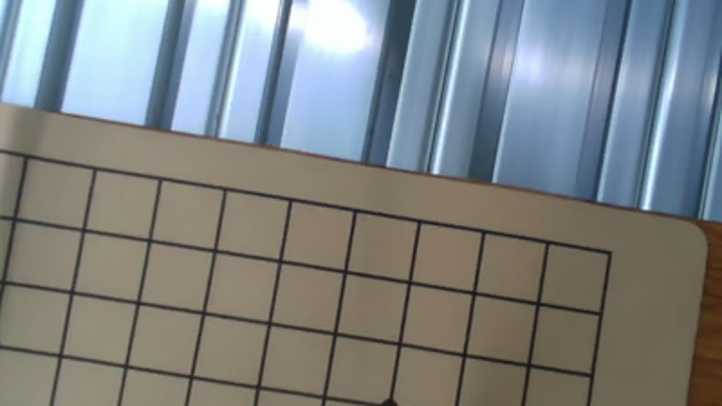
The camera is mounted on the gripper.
Tell me how far into the scene the star point at [387, 405] sits, measured from the camera. Roughly is fine. Answer in a sentence. Answer: Its depth is about 290 millimeters.
How far off is pixel [594, 83] from whoever took this picture? Roughly is fine. Tell me briefly. Answer: Around 305 millimeters.
Depth estimate for pixel [51, 2], please. Roughly is fine. Tell me briefly. Answer: About 316 millimeters.
How far off is pixel [2, 190] from whoever took this picture? Roughly is fine. Answer in a sentence. Answer: The camera is 304 millimeters from pixel [2, 190].
